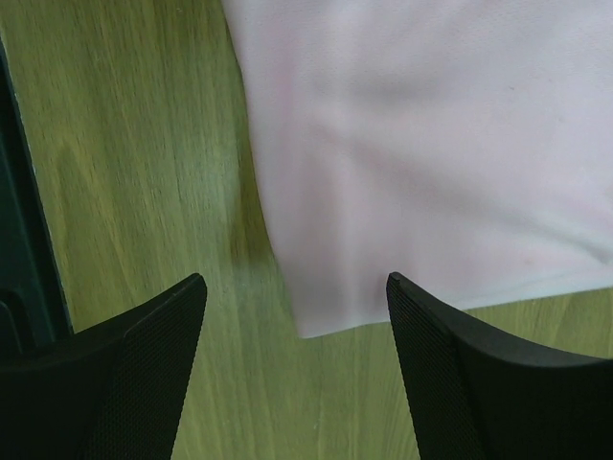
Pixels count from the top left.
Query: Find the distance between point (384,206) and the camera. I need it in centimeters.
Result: around 16.7 centimeters
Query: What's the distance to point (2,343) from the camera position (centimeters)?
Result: around 18.8 centimeters
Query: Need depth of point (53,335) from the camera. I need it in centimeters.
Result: around 19.3 centimeters
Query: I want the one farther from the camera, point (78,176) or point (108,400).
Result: point (78,176)
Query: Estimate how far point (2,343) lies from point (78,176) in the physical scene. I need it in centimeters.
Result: around 9.9 centimeters
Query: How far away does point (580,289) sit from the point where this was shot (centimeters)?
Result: around 17.7 centimeters
